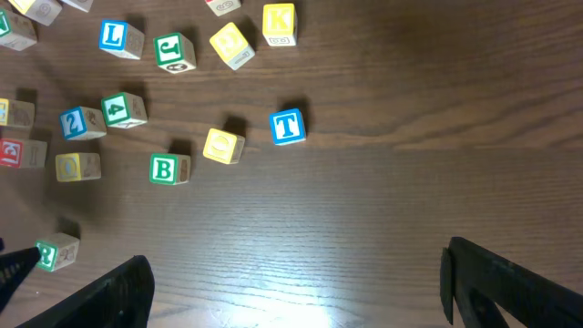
**How far apart are the fingertips and the pale block at (57, 246)?
(A) 35.5 centimetres
(B) 146.2 centimetres
(C) 72.1 centimetres**
(A) 35.5 centimetres

**Which direction, left or right, aligns the end effector with the yellow block at (230, 42)?
(A) left
(B) right**
(A) left

**I need to center on the yellow-faced cube at (79, 164). Shift left or right?
(A) right
(B) left**
(B) left

**Is the tool tip left of the yellow cube at (223, 146)?
(A) Yes
(B) No**
(B) No

**How far is the yellow cube at (223, 146) beyond where the jaws currently end, along the gripper axis?
(A) 20.5 centimetres
(B) 146.2 centimetres
(C) 75.9 centimetres
(D) 39.4 centimetres**
(A) 20.5 centimetres

